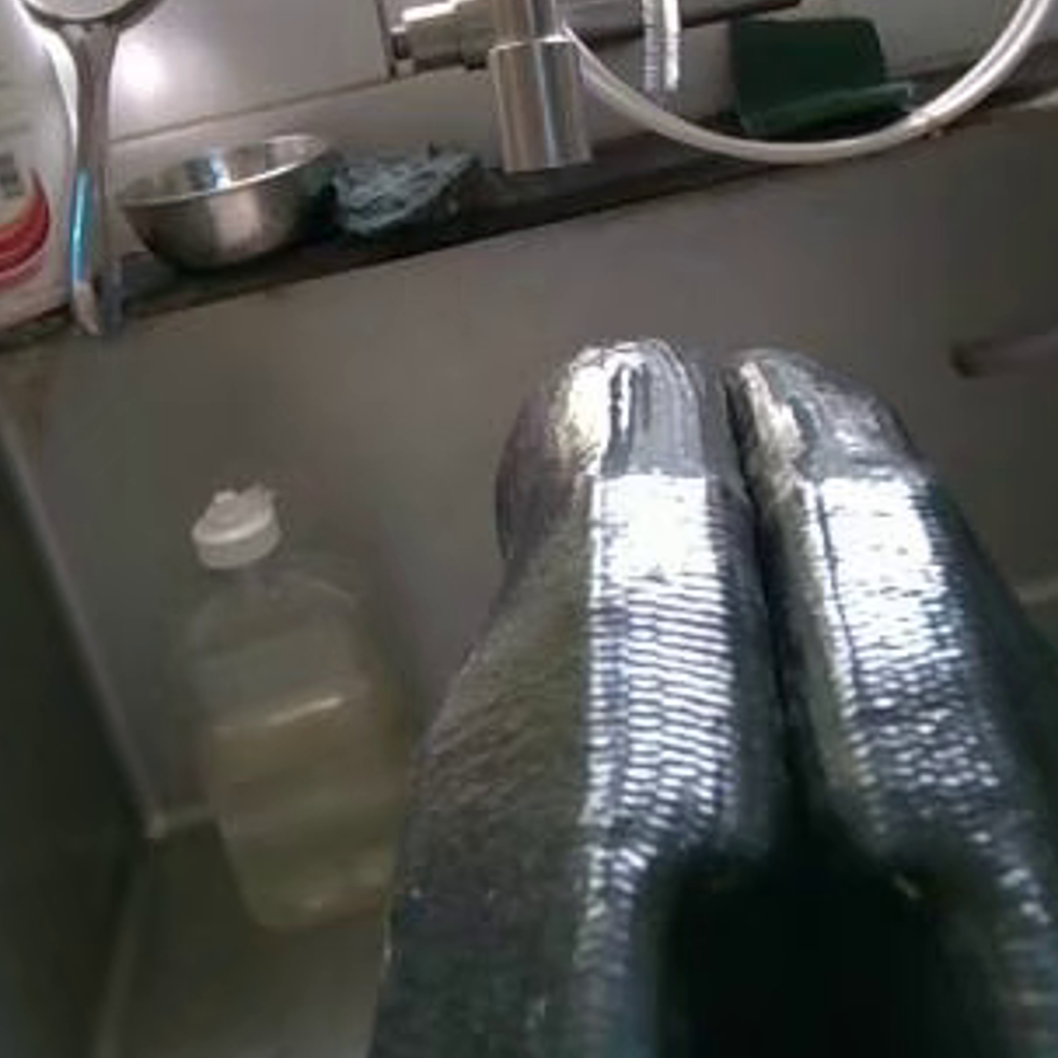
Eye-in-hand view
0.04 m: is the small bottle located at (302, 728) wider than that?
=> Yes.
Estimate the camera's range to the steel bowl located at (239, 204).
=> 51.7 cm.
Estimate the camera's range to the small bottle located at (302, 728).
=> 50.7 cm.
